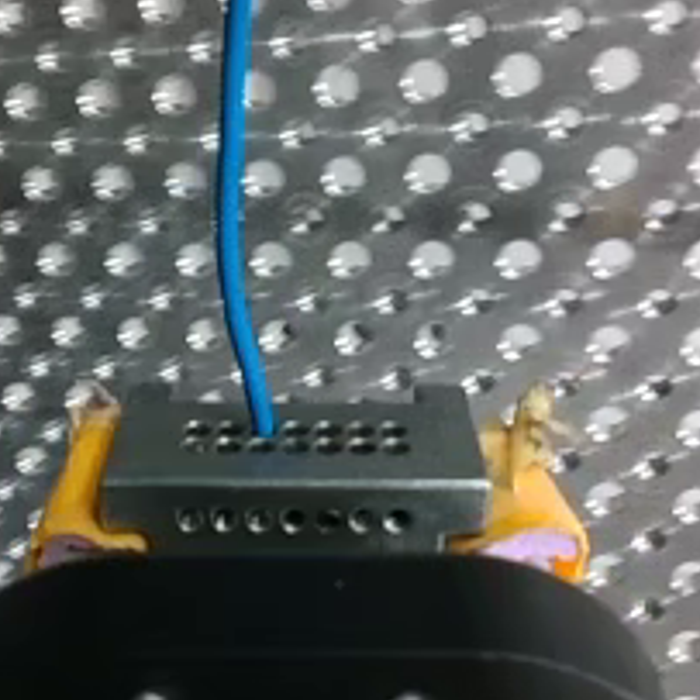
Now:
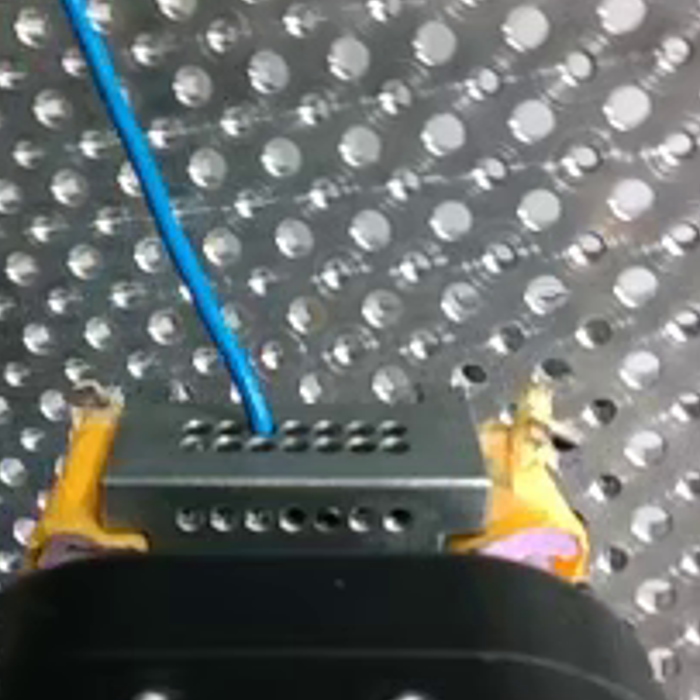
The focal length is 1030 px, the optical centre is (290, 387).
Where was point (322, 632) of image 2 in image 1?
on the gripper
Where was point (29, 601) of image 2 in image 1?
on the gripper
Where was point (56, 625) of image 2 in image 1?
on the gripper
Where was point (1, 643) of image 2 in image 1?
on the gripper
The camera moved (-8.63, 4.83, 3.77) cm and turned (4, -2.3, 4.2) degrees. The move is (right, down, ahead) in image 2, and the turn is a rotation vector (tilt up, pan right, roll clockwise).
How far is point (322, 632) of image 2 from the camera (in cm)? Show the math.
In image 1: it moves with the camera, so can't triangulate
Estimated depth ≈ 7.9 cm
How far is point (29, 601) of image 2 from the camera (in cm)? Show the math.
In image 1: it moves with the camera, so can't triangulate
Estimated depth ≈ 8.3 cm
